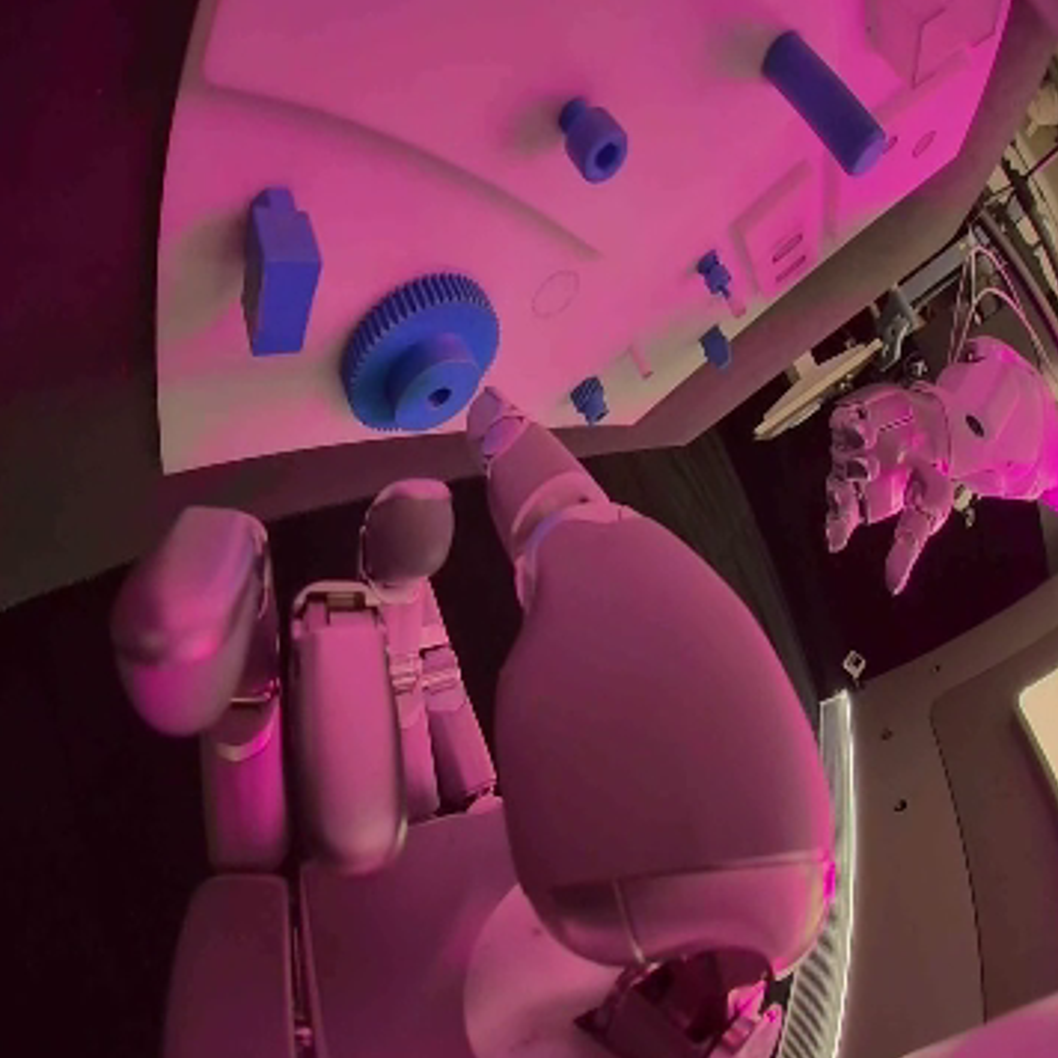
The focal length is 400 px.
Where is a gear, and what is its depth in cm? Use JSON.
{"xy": [420, 349], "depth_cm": 12.0}
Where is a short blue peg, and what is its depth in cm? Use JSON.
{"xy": [592, 138], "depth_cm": 6.5}
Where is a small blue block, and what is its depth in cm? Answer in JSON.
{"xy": [277, 268], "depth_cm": 6.0}
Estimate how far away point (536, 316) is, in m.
0.162
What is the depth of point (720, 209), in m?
0.138
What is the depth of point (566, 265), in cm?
14.0
